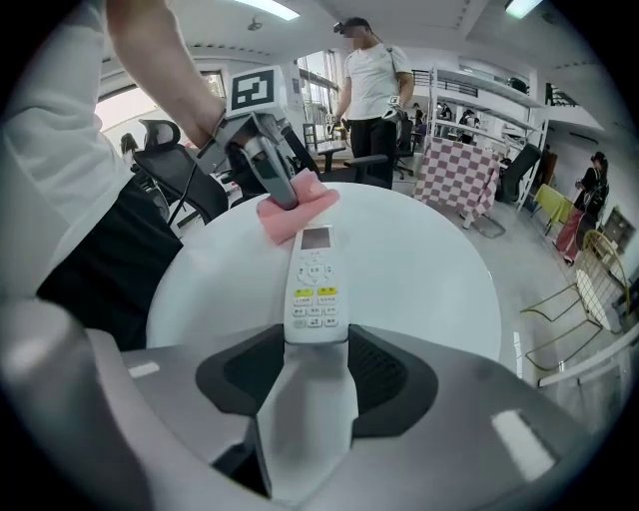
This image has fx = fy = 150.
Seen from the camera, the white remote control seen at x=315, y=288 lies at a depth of 123 mm.
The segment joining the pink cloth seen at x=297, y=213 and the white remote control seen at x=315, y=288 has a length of 119 mm.
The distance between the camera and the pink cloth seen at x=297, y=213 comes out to 203 mm.
